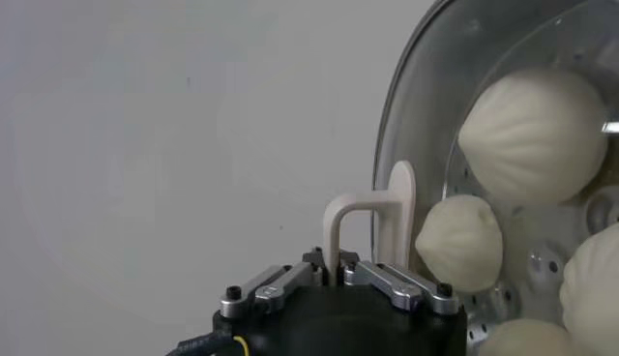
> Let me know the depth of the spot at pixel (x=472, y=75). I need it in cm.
23.6 cm
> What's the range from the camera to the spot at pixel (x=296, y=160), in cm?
50.0 cm
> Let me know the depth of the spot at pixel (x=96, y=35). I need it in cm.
46.9 cm
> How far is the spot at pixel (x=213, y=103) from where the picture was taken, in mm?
484 mm
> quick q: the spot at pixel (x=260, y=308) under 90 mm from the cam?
no
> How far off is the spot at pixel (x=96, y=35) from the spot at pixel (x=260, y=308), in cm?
51.5 cm
